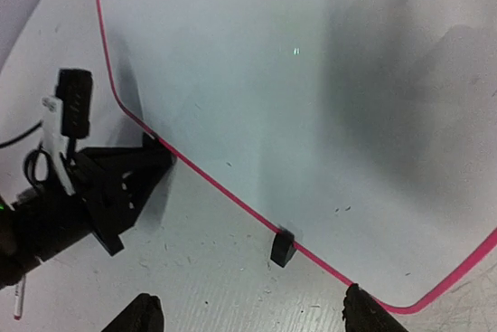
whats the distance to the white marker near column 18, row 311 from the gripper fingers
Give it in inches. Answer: 17.2 inches
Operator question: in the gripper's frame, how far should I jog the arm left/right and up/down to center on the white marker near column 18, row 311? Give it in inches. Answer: left 13.1 inches and down 10.0 inches
